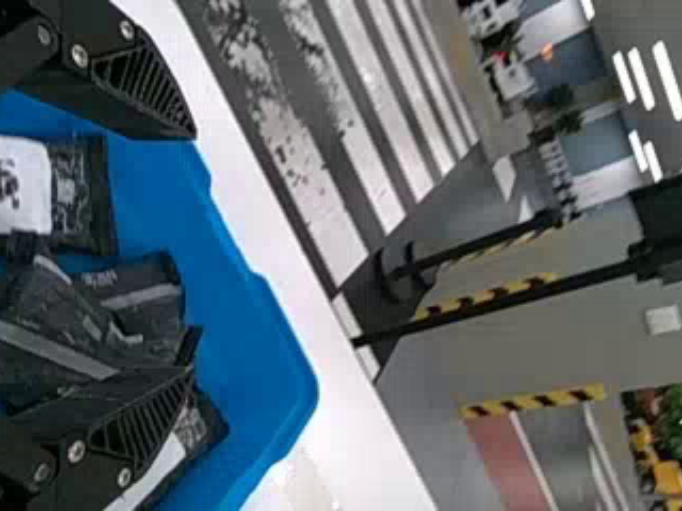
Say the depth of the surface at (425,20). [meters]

about 5.546 meters

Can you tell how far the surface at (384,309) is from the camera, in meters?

about 2.395 meters

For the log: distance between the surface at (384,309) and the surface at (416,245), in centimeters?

about 75.7 centimeters

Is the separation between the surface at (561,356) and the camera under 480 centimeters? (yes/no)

yes

